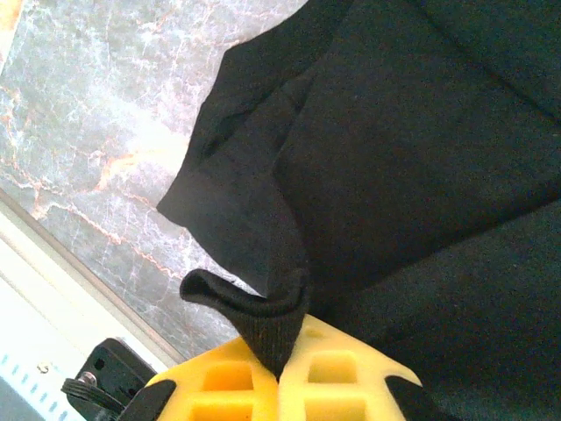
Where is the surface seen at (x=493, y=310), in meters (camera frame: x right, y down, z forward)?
(0.094, 0.043, 0.148)

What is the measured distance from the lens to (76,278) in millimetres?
237

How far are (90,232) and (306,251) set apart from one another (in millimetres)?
145

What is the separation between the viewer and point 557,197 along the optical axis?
0.463 ft

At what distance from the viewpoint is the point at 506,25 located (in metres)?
0.14

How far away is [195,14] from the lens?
174 millimetres

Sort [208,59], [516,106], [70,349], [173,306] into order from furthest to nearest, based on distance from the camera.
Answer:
[70,349] → [173,306] → [208,59] → [516,106]

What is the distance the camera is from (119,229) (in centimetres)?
21.7

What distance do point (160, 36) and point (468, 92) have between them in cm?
15.4

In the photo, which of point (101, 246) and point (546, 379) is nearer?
point (546, 379)

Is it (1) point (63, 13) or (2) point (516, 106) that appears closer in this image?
(2) point (516, 106)

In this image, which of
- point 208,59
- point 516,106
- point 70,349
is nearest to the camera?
point 516,106

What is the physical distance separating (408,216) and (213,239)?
0.10 metres

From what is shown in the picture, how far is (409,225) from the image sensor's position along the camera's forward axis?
15.8 centimetres

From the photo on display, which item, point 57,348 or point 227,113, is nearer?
point 227,113

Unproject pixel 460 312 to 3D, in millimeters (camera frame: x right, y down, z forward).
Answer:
(82, 45, 151)

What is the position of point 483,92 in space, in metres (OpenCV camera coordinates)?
(0.088, -0.050, 0.145)

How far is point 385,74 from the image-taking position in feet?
0.51

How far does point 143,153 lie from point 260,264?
0.309 feet

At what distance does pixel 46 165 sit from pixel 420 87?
228 mm

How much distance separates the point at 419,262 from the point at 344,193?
47 mm

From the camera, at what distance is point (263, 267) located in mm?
184

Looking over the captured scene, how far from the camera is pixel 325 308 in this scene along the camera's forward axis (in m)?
0.17
